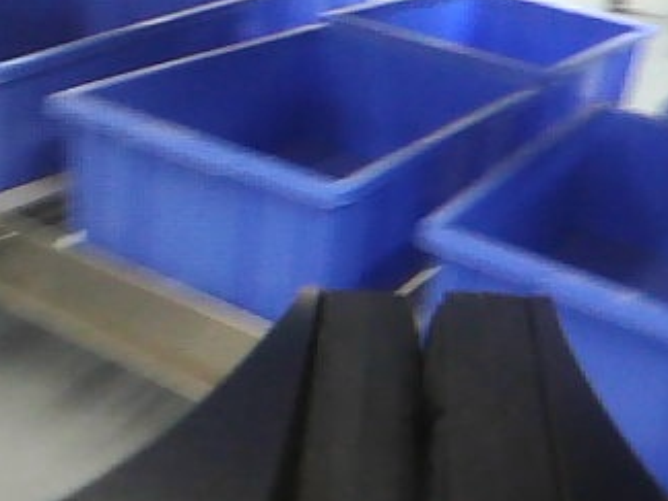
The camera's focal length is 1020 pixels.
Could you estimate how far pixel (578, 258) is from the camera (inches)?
Around 46.5 inches
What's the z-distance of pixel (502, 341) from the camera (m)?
Around 0.113 meters
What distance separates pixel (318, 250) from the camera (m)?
Around 0.945 meters
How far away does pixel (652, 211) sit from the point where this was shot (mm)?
Around 1173 millimeters
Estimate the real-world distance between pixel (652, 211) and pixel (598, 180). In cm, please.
Around 7.2 centimeters
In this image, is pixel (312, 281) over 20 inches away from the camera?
Yes
